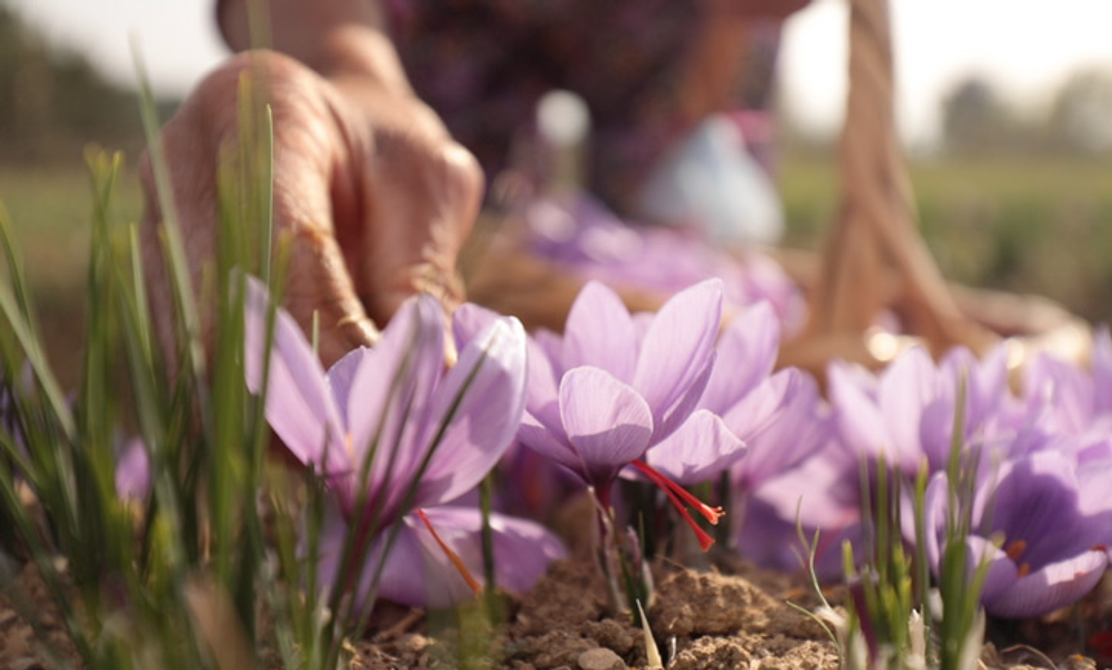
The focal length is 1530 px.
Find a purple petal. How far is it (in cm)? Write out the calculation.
Location: (396, 395)
Opposite edges: (373, 493), (419, 296)
Size in the image = √((419 - 373)² + (493 - 296)²) = 202 px
Actual size ≈ 3.6 cm
Depth = focal length × actual size / size in the image = 1530 × 3.6 / 202 = 27.3 cm
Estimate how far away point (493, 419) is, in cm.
28.2
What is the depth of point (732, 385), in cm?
34.7
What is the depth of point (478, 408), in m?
0.282
